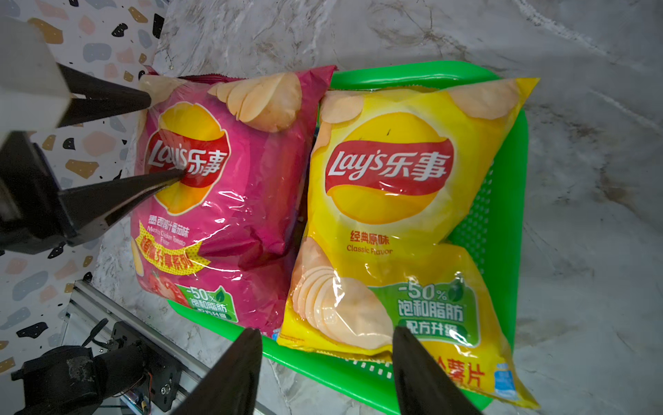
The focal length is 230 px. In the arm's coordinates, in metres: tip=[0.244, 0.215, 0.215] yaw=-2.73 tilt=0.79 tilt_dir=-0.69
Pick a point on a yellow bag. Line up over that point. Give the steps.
Yellow bag: at (406, 147)
Spot straight below the gripper: (367, 311)
Error right in the picture ≈ 0.031 m
Error up in the picture ≈ 0.094 m
Picture right, in the arm's axes = (cos(yaw), sin(yaw)) = (cos(-2.73), sin(-2.73)) = (-0.916, -0.400)
Picture up, in the arm's axes = (-sin(yaw), cos(yaw)) = (0.400, -0.916)
Move = error right × picture right + error up × picture up = 0.031 × (-0.916, -0.400) + 0.094 × (0.400, -0.916) = (0.009, -0.099) m
Target = tip + move = (0.244, 0.215) + (0.009, -0.099) = (0.253, 0.116) m
Length of the move = √(0.009² + (-0.099)²) = 0.099 m
Lined up before moving (within 0.02 m)? 0.099 ≥ 0.02, so no
